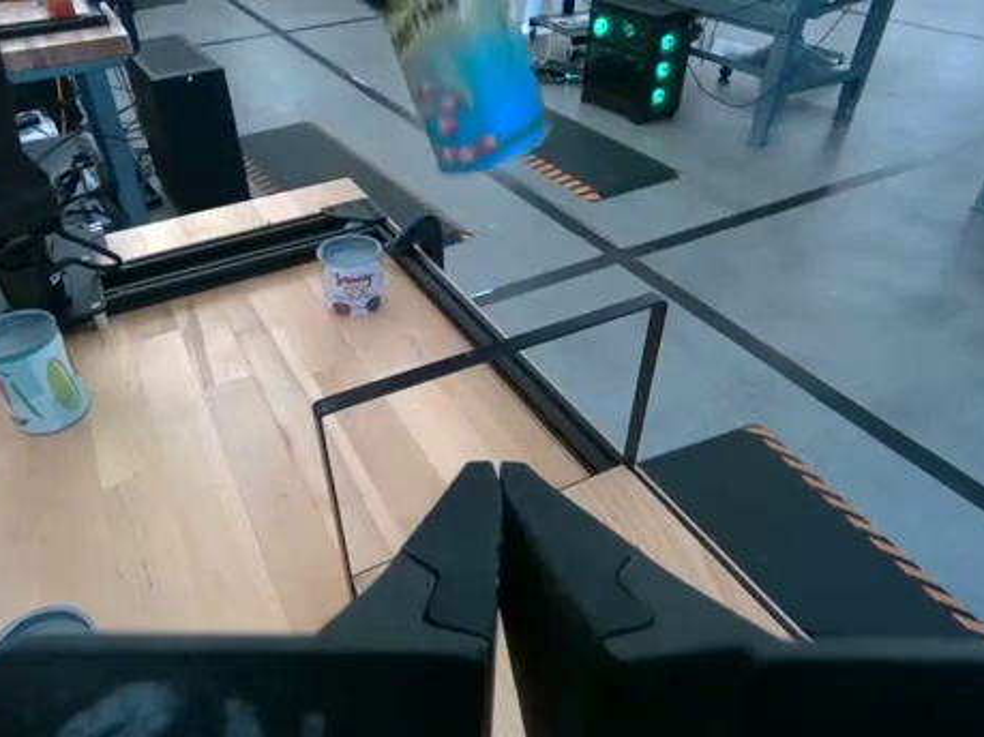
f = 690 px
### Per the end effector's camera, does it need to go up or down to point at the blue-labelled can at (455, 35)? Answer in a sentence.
In image space, the end effector points at the blue-labelled can at (455, 35) after moving up.

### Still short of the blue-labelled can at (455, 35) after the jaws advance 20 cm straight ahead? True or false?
true

